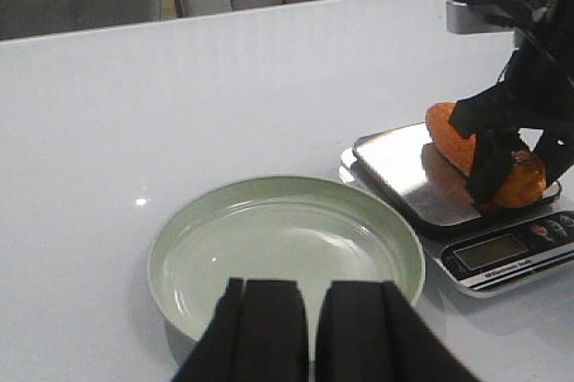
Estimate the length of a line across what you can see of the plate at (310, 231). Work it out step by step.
True size: about 19.5 cm
Opposite edges: (151, 248), (424, 277)
Apparent size = sqrt((424 - 151)^2 + (277 - 248)^2) = 275 px
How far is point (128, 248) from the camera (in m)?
0.49
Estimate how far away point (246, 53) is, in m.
0.81
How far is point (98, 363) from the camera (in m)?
0.40
